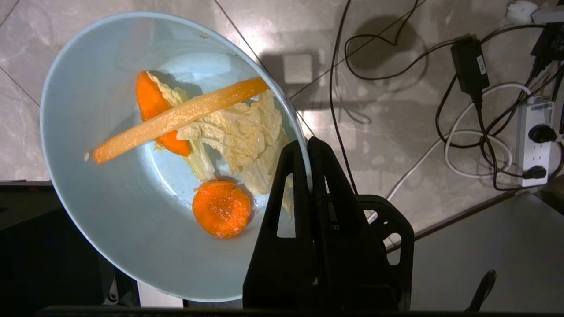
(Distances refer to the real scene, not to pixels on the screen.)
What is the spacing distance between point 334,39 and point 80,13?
0.640 meters

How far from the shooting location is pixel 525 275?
1.839 feet

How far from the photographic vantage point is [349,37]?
65.5 cm

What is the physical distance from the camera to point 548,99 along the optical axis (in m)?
0.647

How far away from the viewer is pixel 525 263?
57.9 centimetres

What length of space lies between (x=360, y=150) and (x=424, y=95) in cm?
20.5

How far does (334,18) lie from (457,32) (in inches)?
10.86

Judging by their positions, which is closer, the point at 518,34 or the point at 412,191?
the point at 518,34

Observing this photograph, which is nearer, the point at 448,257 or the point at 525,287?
the point at 525,287

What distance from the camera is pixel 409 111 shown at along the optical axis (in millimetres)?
703

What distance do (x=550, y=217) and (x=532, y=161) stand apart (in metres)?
0.138

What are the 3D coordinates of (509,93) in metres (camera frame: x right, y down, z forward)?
(0.535, -0.160, 0.660)

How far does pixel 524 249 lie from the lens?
0.605 m

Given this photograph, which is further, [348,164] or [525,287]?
[348,164]

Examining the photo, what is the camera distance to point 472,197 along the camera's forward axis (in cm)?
77.5

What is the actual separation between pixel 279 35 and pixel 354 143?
1.091 ft

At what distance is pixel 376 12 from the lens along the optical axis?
24.78 inches

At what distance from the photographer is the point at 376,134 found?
2.410ft

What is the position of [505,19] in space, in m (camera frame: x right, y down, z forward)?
(0.482, -0.308, 0.606)

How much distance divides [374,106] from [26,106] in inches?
38.91

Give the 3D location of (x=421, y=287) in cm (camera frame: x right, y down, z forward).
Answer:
(33.7, 30.9, 68.3)
